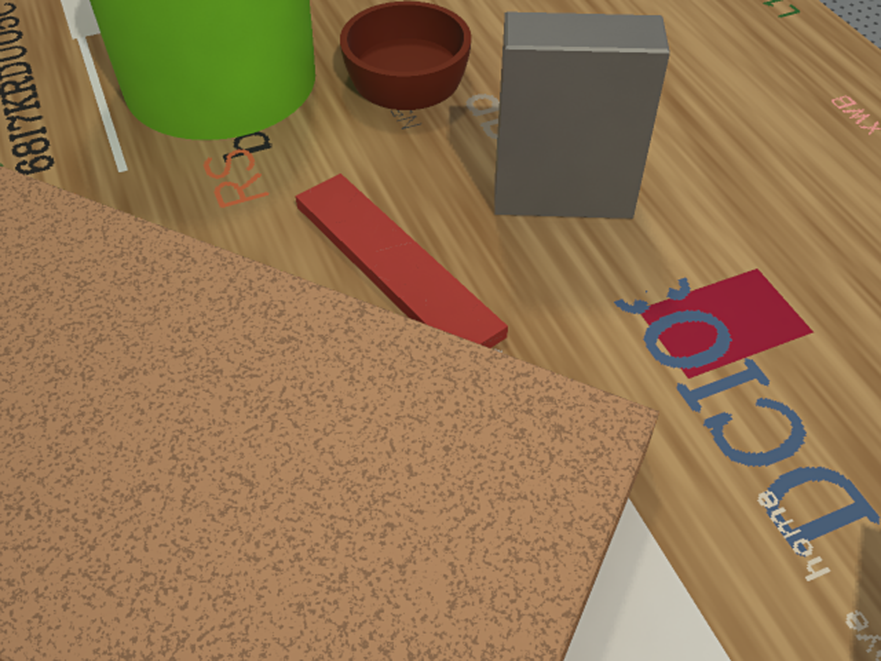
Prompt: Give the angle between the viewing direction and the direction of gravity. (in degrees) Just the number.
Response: 39

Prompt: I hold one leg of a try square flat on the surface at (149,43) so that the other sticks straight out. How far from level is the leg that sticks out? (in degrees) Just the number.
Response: 1

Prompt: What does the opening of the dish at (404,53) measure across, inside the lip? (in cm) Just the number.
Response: 4.4

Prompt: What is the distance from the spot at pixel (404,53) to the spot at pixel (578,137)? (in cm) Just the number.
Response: 11.1

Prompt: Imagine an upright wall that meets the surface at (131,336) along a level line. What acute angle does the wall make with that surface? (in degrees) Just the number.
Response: 90

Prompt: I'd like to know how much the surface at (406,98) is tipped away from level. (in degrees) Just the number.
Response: 75

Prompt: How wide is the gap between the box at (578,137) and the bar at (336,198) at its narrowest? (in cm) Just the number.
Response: 3.2

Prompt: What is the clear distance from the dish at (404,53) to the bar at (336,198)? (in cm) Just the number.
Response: 4.3

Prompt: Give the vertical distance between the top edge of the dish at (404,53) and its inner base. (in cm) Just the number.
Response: 1.4

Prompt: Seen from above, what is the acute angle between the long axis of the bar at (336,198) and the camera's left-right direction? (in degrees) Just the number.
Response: 51

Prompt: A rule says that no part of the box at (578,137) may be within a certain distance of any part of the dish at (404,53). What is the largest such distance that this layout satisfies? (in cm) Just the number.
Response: 4.3

